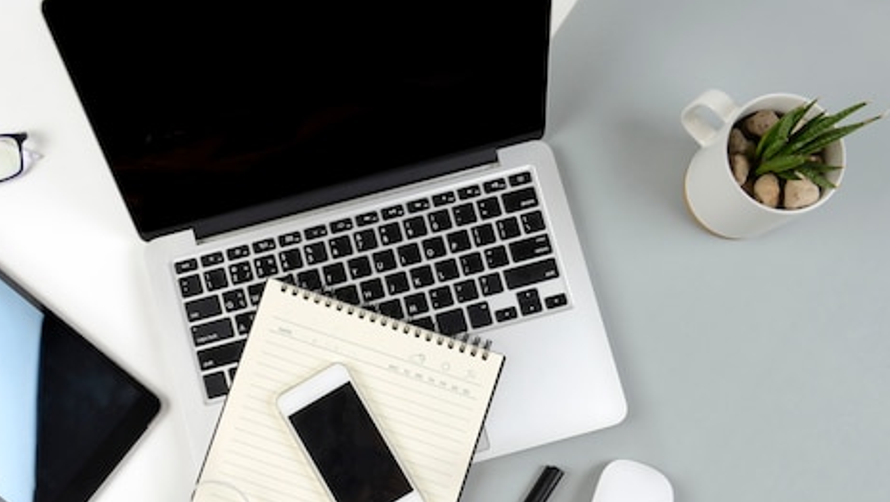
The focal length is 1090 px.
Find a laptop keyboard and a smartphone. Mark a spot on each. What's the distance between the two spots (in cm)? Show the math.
Laptop keyboard: at (385, 269), depth ≈ 79.7 cm
Smartphone: at (351, 455), depth ≈ 76.1 cm
Gap in the image plane ≈ 13.6 cm
Depth gap = 79.7 - 76.1 = 3.6 cm
Straight-line distance = √(gap in the image plane² + depth gap²) = √(13.6² + 3.6²) = 14.1 cm
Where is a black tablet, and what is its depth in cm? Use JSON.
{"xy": [4, 391], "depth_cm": 81.0}
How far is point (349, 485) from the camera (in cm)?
75.8
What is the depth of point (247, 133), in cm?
75.3
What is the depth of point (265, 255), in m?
0.804
